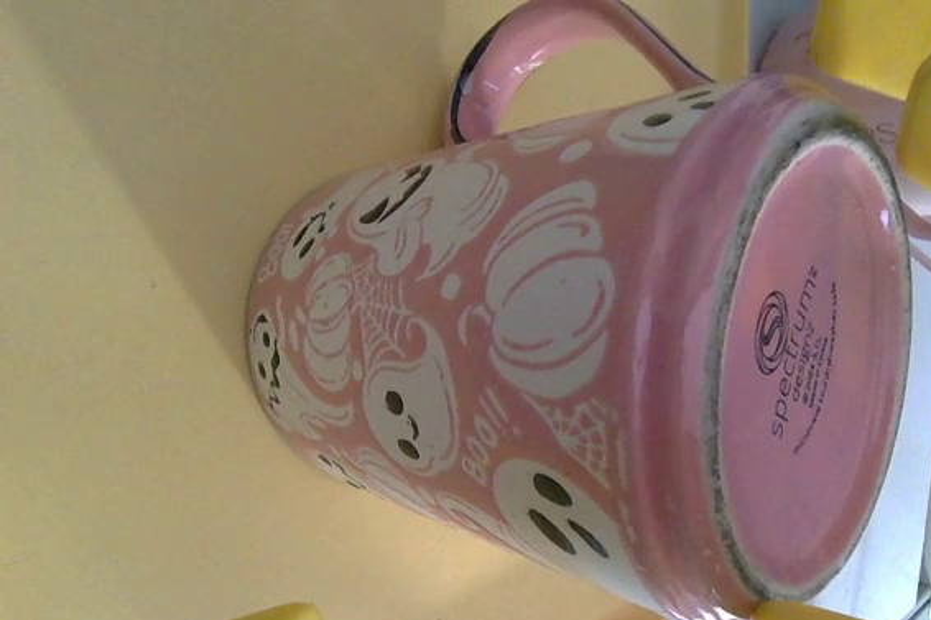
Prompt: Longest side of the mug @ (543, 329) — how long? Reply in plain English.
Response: About 12.5 cm.

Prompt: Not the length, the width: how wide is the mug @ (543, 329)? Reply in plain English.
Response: Best guess: 7.2 cm.

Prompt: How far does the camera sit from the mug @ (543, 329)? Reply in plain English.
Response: Maybe 8.2 cm.

